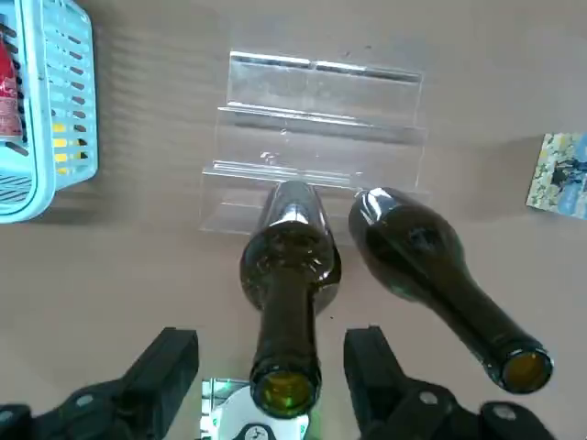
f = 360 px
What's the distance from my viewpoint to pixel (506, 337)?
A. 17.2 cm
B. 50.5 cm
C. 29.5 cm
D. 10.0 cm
A
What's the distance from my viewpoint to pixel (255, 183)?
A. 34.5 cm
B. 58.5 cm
B
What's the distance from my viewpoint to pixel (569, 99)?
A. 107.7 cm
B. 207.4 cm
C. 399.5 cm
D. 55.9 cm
D
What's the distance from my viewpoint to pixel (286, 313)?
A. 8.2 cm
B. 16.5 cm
B
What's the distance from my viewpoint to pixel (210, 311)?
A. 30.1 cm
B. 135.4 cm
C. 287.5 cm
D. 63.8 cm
D
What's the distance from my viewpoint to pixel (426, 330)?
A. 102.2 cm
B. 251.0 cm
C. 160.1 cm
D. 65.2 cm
D
